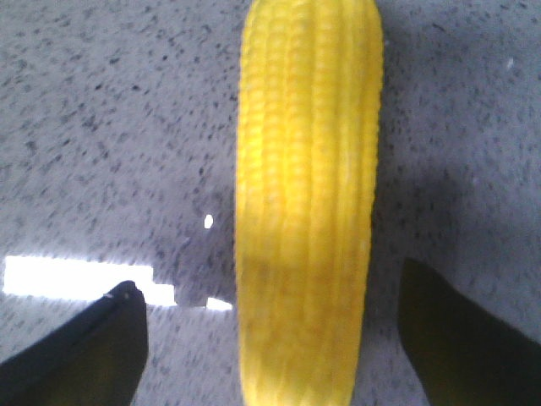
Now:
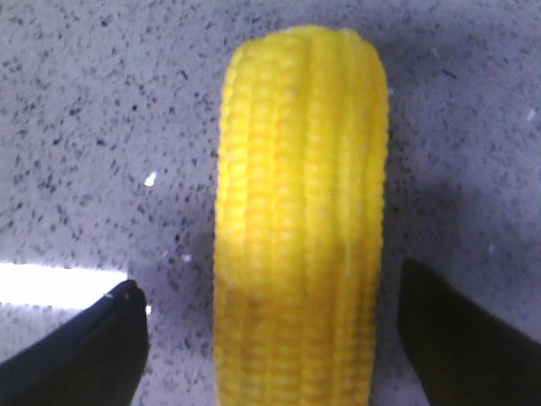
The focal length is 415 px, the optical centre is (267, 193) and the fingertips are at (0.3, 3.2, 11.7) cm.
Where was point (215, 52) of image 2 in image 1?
[235, 8]
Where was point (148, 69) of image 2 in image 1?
[176, 25]
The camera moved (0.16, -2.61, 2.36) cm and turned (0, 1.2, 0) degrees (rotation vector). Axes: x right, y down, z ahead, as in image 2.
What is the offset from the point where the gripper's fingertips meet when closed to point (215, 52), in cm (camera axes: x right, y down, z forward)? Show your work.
Match in image 1: (235, 8)
Lens distortion: small
Without the rotation = (235, 8) rotated by (0, -1.2, 0) degrees = (226, 8)
Shift in y = 8 - 52 = -44 px
Pixels from centre = 8 - 193 = -185 px
Depth = (focal length · move down - pixels from centre · move ahead) / shift = (415 · (-2.61) - (-185) · 2.36) / (-44) = (-1083.15 - (-436.6)) / (-44) = -646.55 / (-44) = 14.7 cm
Right of the camera = (x - centre x) · depth / focal length = (215 - 267) · 14.7 / 415 = -1.8 cm
Down from the camera = (y - centre y) · depth / focal length = (52 - 193) · 14.7 / 415 = -5.0 cm
From the fingertips = (right, down, depth) - fingertips = (-1.8, -5.0, 14.7) - (0.3, 3.2, 11.7) = (-2.1, -8.2, 3.0) cm
Would closing now pinch that exact spot? no
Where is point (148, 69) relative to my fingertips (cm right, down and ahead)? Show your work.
Match in image 1: (176, 25)
Lens distortion: small
Without the rotation = (176, 25) rotated by (0, -1.2, 0) degrees = (167, 24)
Shift in y = 24 - 69 = -45 px
Pixels from centre = 24 - 193 = -169 px
Depth = (focal length · move down - pixels from centre · move ahead) / shift = (415 · (-2.61) - (-169) · 2.36) / (-45) = (-1083.15 - (-398.84)) / (-45) = -684.31 / (-45) = 15.2 cm
Right of the camera = (x - centre x) · depth / focal length = (148 - 267) · 15.2 / 415 = -4.4 cm
Down from the camera = (y - centre y) · depth / focal length = (69 - 193) · 15.2 / 415 = -4.5 cm
From the fingertips = (right, down, depth) - fingertips = (-4.4, -4.5, 15.2) - (0.3, 3.2, 11.7) = (-4.7, -7.7, 3.5) cm
Would closing now pinch that exact spot? no
